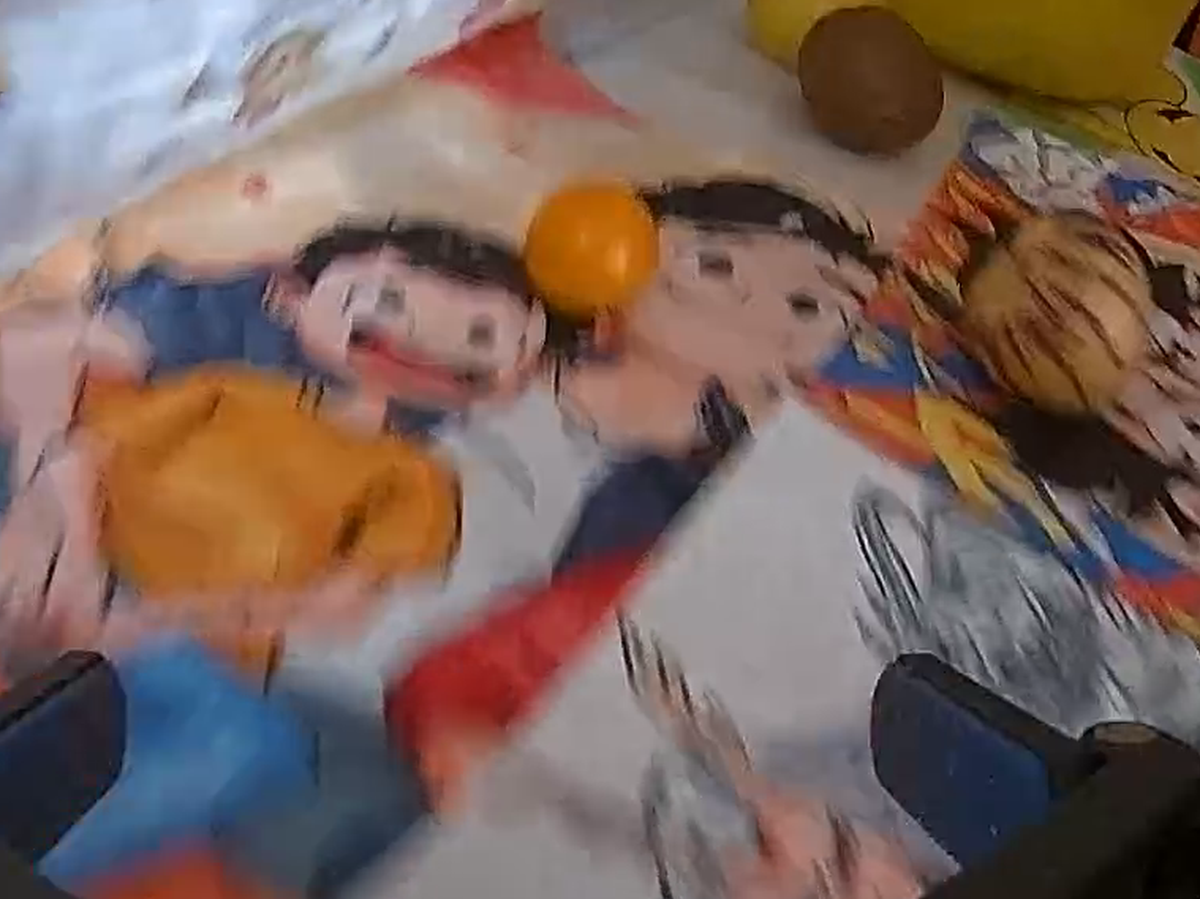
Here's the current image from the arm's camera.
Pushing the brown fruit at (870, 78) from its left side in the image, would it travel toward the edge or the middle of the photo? the edge
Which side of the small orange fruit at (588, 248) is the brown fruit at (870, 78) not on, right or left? left
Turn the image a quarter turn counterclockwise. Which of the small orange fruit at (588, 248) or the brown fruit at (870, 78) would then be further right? the small orange fruit
